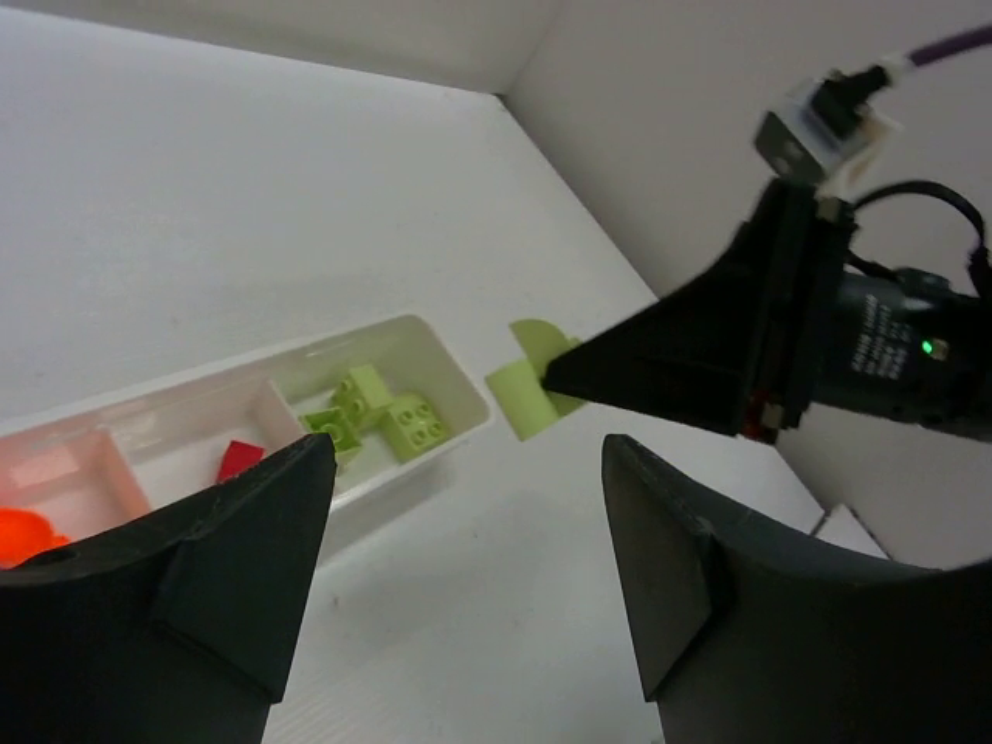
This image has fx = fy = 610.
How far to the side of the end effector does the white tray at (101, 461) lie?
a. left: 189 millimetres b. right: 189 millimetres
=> a. left: 189 millimetres
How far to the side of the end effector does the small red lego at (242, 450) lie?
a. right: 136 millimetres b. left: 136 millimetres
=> b. left: 136 millimetres
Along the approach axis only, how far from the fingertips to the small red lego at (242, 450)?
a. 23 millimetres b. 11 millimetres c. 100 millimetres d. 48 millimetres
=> c. 100 millimetres
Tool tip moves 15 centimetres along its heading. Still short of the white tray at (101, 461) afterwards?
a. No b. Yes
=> a. No
